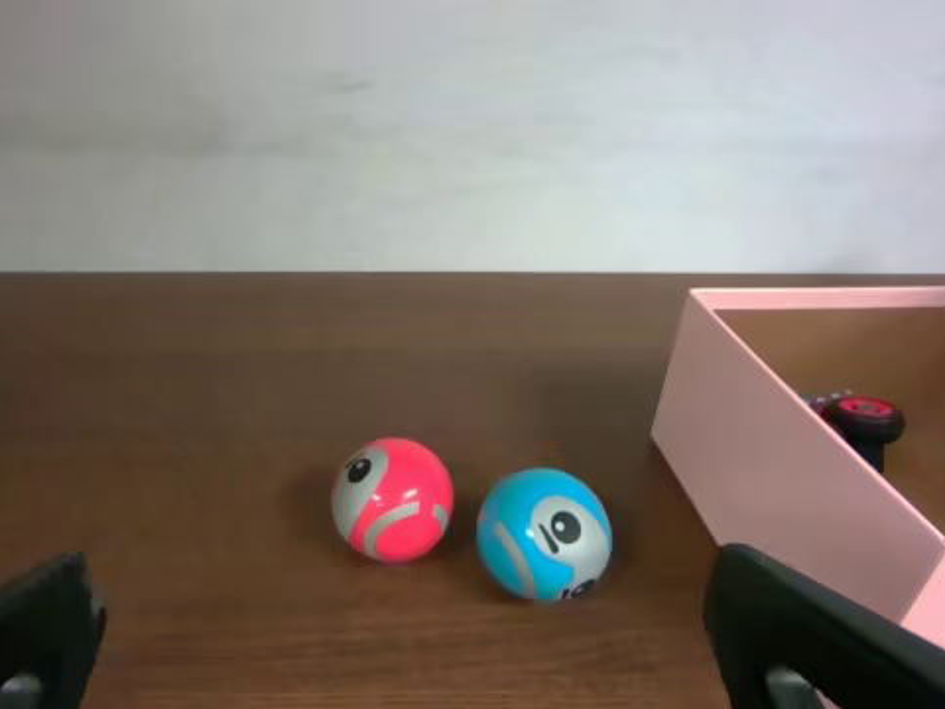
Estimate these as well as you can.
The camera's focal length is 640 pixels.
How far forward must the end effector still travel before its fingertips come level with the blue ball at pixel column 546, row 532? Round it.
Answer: Close to 14 cm.
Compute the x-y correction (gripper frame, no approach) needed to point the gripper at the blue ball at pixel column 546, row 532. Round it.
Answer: Shift 6 cm right and 11 cm down.
